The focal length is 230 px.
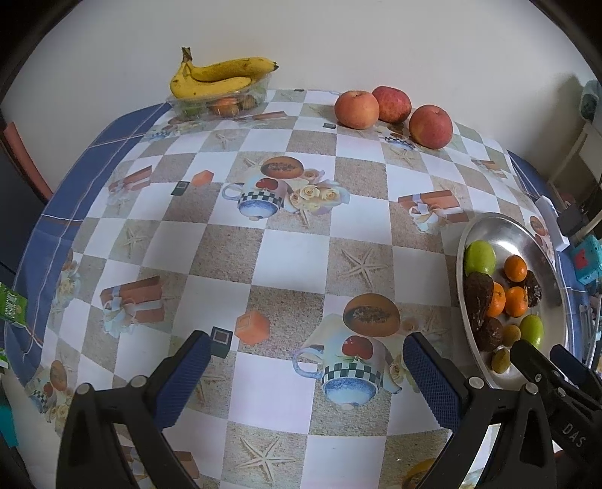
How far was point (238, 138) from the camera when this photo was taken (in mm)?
297

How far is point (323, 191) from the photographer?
10.01 inches

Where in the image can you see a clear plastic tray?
[222, 103]

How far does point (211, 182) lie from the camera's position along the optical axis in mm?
259

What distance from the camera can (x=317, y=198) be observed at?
0.821ft

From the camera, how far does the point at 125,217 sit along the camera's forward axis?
0.24 metres

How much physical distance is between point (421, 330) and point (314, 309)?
10.2 centimetres

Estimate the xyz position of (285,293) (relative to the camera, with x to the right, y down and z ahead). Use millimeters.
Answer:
(-17, 25, 202)

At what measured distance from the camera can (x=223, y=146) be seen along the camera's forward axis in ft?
0.95

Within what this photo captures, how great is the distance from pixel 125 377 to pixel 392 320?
265 mm

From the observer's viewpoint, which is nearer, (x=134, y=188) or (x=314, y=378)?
(x=314, y=378)

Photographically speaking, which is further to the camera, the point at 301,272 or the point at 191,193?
the point at 191,193

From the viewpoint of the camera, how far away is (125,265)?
8.15 inches

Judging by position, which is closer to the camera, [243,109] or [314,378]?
[314,378]

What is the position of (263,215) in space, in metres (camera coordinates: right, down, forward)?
(-0.044, -0.052, 0.239)

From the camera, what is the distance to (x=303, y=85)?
0.38m

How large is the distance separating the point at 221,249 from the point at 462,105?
1.842 feet

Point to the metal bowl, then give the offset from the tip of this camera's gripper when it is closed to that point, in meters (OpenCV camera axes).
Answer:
[489, 229], offset (0.232, -0.079, 0.091)

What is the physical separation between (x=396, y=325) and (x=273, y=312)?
4.28 inches
